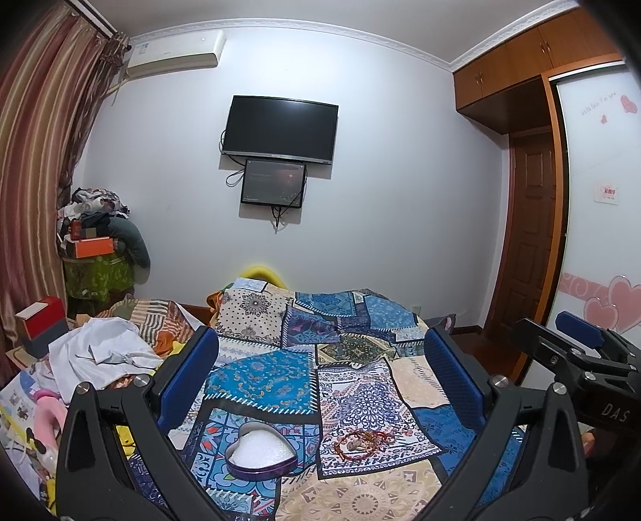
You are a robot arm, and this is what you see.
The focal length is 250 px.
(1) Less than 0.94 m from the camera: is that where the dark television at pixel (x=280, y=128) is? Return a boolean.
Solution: false
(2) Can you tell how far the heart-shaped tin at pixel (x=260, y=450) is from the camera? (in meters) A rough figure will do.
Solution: 0.3 m
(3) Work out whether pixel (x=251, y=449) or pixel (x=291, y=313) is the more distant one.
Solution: pixel (x=291, y=313)
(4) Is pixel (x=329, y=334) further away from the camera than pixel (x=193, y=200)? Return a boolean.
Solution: false
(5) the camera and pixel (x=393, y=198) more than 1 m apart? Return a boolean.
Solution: true
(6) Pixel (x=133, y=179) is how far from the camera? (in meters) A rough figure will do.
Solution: 1.4 m
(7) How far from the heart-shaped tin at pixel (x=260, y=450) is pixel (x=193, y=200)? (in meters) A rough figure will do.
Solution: 1.6 m
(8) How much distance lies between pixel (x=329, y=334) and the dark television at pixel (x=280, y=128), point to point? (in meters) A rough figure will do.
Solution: 1.3 m
